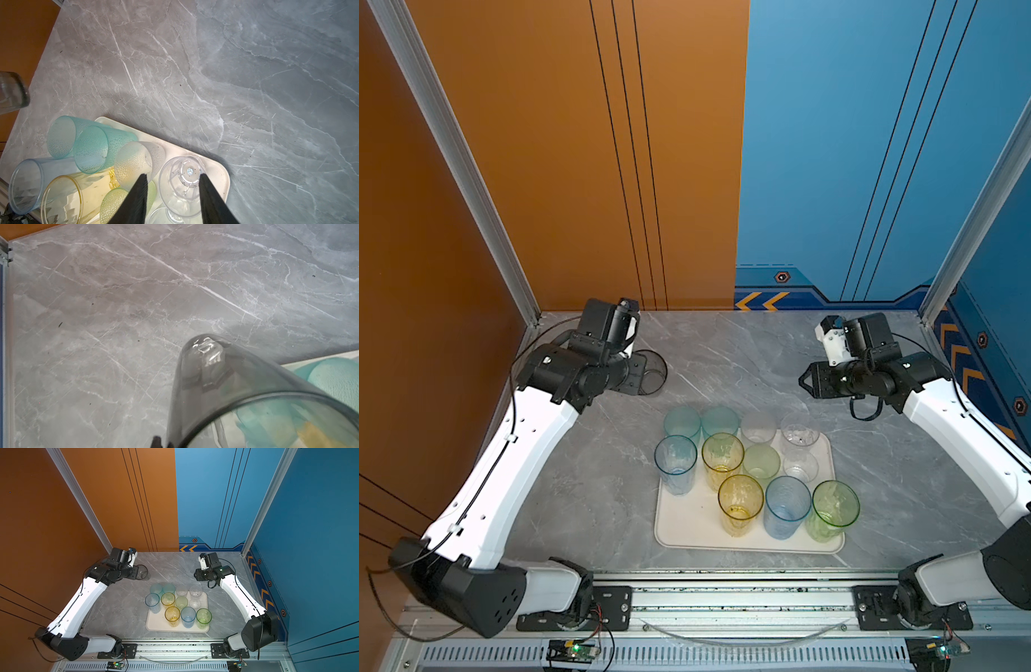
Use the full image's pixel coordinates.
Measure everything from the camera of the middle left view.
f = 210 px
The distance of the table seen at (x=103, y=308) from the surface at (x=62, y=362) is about 12.9 cm.
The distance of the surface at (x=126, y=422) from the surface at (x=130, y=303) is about 21.4 cm.
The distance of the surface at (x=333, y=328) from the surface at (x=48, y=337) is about 53.9 cm.
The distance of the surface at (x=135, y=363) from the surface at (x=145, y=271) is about 17.9 cm.
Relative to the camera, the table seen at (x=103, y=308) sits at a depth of 42.5 cm.
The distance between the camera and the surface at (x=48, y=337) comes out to 42.3 cm.
